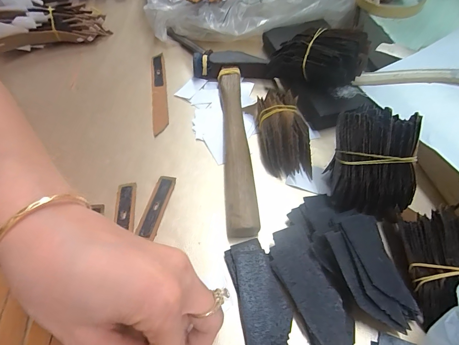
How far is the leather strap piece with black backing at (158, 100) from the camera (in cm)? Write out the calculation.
Opposite edges: (158, 54), (160, 132)
Actual size ≈ 8.9 cm
Apparent size = sqrt((160 - 158)^2 + (132 - 54)^2) = 78 px
Focal length ≈ 290 px
Depth = focal length * actual size / apparent size = 290 * 8.9 / 78 = 33.1 cm
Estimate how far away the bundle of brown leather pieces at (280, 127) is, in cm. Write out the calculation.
Opposite edges: (276, 85), (286, 176)
Actual size ≈ 8.5 cm
Apparent size = sqrt((286 - 276)^2 + (176 - 85)^2) = 92 px
Depth = focal length * actual size / apparent size = 290 * 8.5 / 92 = 26.8 cm
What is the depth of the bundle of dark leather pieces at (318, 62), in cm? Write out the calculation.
Opposite edges: (270, 57), (367, 60)
Actual size ≈ 9.5 cm
Apparent size = sqrt((367 - 270)^2 + (60 - 57)^2) = 97 px
Depth = focal length * actual size / apparent size = 290 * 9.5 / 97 = 28.4 cm
